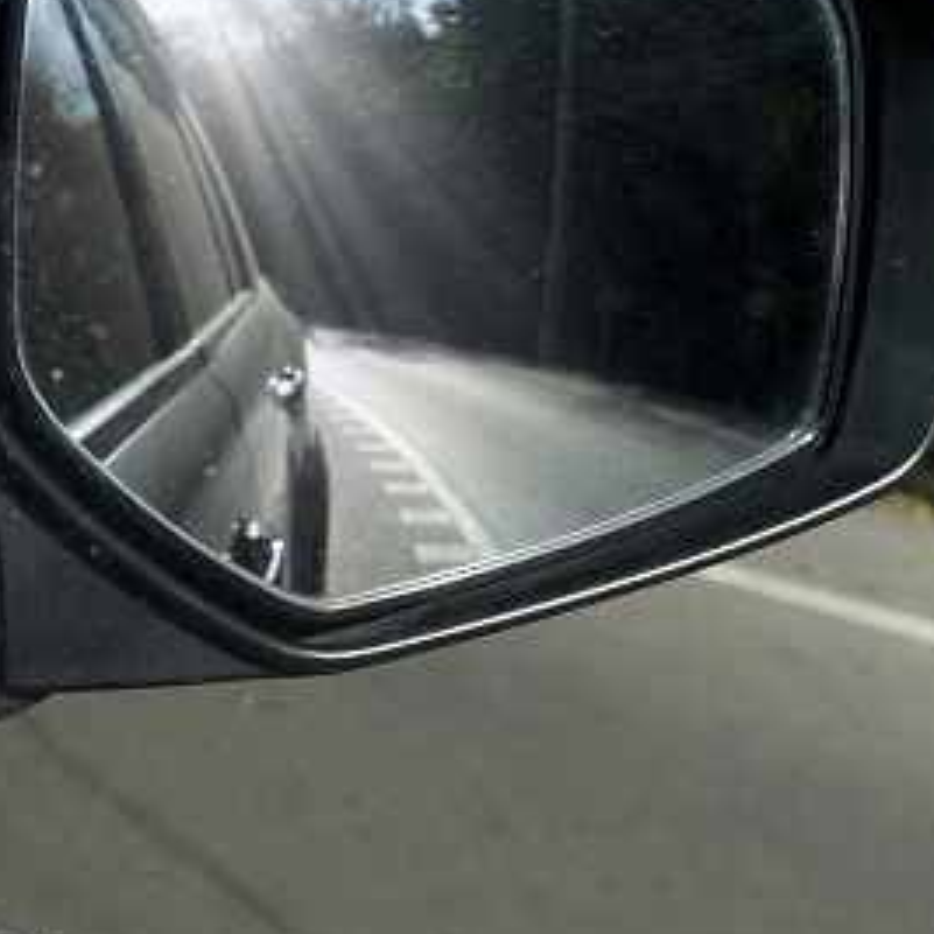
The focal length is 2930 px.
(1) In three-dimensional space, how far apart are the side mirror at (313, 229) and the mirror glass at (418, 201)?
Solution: I'd say 0.023 meters.
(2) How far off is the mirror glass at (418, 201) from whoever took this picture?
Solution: 0.581 meters or so.
